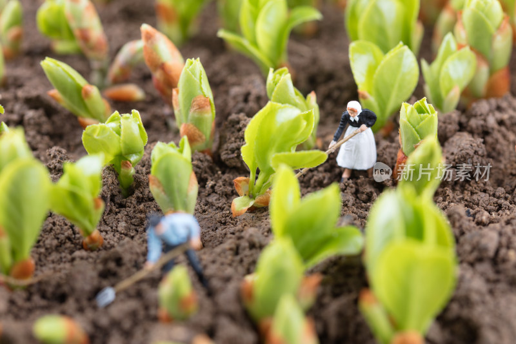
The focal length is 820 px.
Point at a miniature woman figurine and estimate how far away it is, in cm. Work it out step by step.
Location: (357, 143)
Endpoints: (348, 177), (358, 102)
Size in the image = √((358 − 348)² + (177 − 102)²) = 76 px
Actual size ≈ 1.9 cm
Distance = focal length × actual size / size in the image = 820 × 1.9 / 76 = 20.5 cm
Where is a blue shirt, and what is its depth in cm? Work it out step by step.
Location: (171, 233)
Endpoints: (148, 249), (195, 218)
Size in the image = √((195 − 148)² + (249 − 218)²) = 56 px
Actual size ≈ 1.2 cm
Distance = focal length × actual size / size in the image = 820 × 1.2 / 56 = 17.6 cm
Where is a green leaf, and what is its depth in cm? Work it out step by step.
Location: (414, 283)
Endpoints: (410, 329), (418, 242)
Size in the image = √((418 − 410)² + (329 − 242)²) = 87 px
Actual size ≈ 1.6 cm
Distance = focal length × actual size / size in the image = 820 × 1.6 / 87 = 15.1 cm
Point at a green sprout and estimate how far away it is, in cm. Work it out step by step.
Location: (273, 151)
Endpoints: (233, 216), (298, 109)
Size in the image = √((298 − 233)² + (216 − 109)²) = 125 px
Actual size ≈ 2.9 cm
Distance = focal length × actual size / size in the image = 820 × 2.9 / 125 = 19.0 cm
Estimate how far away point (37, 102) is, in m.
0.245
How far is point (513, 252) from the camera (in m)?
0.177
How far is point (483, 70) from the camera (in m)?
0.234
